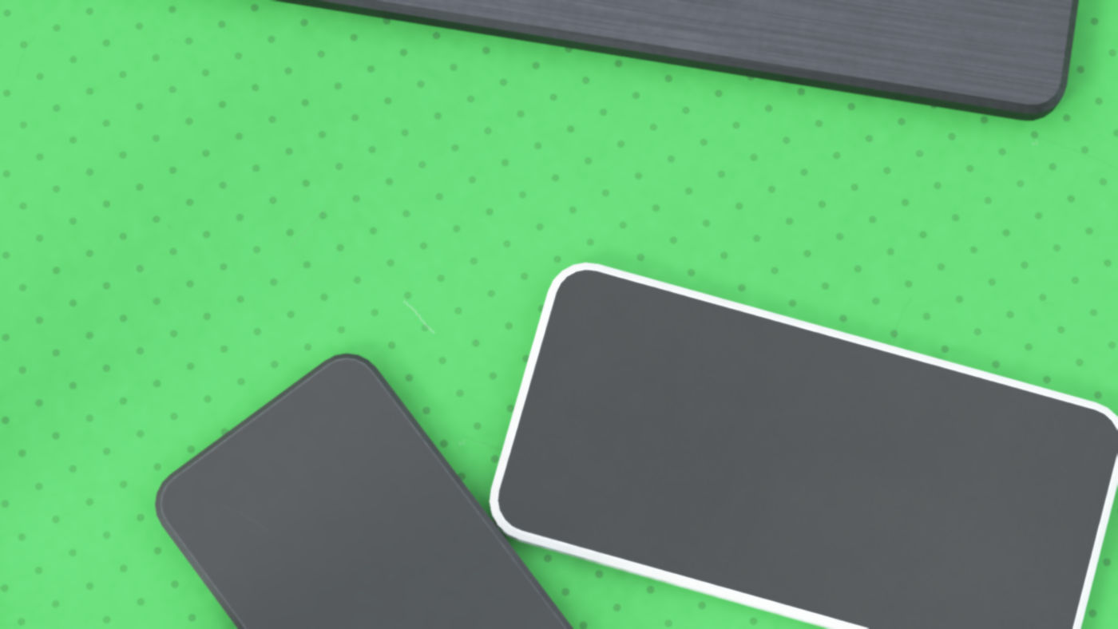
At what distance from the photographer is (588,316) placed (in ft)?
2.98

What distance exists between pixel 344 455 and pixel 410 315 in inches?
1.67

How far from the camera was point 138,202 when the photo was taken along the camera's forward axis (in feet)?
3.02

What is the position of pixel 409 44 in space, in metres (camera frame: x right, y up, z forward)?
(-0.040, 0.072, 0.929)

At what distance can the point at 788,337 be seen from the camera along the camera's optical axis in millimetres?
906

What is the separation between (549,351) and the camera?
905 millimetres

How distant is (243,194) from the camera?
0.92m

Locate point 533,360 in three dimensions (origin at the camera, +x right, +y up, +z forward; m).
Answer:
(-0.007, -0.012, 0.905)

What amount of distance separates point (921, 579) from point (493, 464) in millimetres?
115

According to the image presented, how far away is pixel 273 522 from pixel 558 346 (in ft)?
0.28

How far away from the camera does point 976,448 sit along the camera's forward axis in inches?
35.49

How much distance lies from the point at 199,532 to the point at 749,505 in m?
0.14

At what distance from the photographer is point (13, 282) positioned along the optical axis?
3.006 feet

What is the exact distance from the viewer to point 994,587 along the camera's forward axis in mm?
895

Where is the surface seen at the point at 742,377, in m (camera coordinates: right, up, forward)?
(0.048, -0.016, 0.904)

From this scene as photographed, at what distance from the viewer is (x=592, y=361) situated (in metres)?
0.91

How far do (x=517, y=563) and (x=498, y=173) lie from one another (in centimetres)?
10.5

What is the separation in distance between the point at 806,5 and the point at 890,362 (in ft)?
0.32
